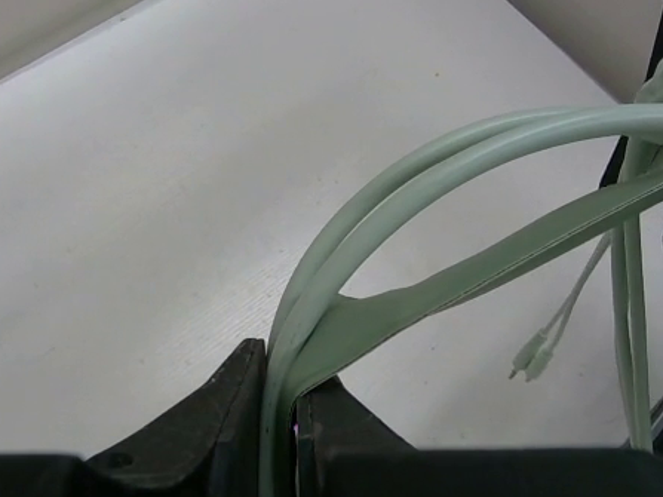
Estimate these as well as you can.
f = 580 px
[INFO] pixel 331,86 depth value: 68.3 cm
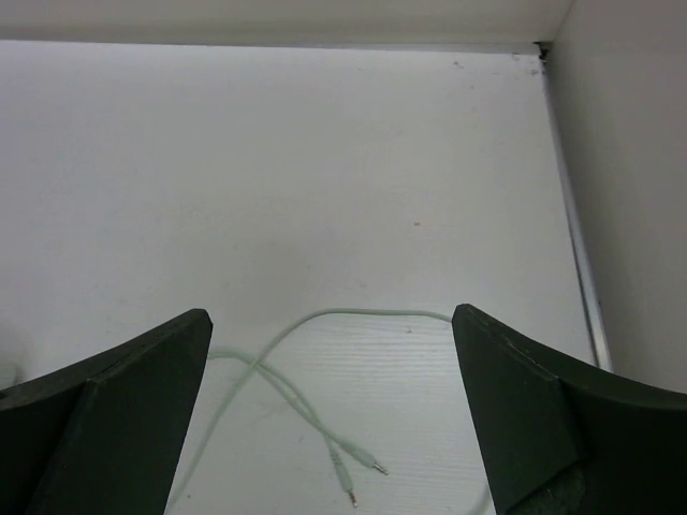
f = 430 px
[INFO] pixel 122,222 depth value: 47.4 cm
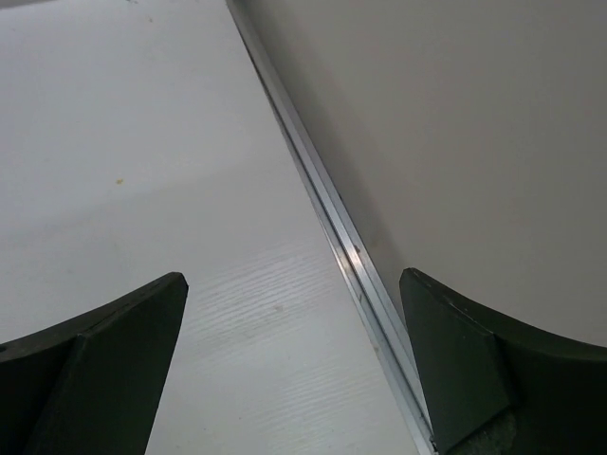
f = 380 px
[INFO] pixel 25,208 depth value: 34.4 cm
